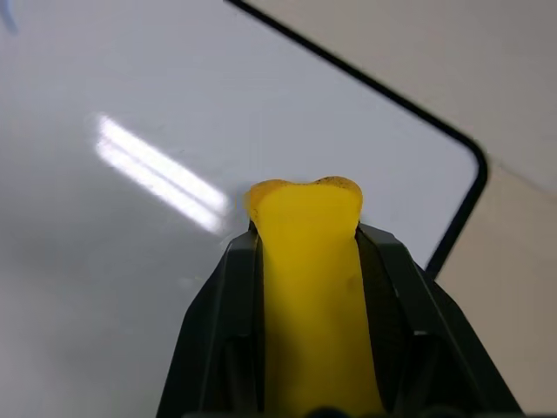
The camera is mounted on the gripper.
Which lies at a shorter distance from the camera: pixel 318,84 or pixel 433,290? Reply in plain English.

Closer: pixel 433,290

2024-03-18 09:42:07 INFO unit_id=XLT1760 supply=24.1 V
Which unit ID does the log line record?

XLT1760

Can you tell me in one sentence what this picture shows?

A yellow piece between black gripper parts is seen in front of a shiny whitish panel with a black rim and a rounded corner, with a beige surface beyond it.

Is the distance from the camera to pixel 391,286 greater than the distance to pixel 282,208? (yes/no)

no

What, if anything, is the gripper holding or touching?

Unclear; only a yellow piece, possibly its own fingertip, is visible

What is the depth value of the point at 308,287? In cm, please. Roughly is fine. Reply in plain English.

Its depth is about 9cm.

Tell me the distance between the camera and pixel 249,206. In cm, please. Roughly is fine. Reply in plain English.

10cm.

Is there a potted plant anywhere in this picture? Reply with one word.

No

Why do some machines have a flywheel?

A flywheel stores rotational energy and helps keep a machine's speed steady.

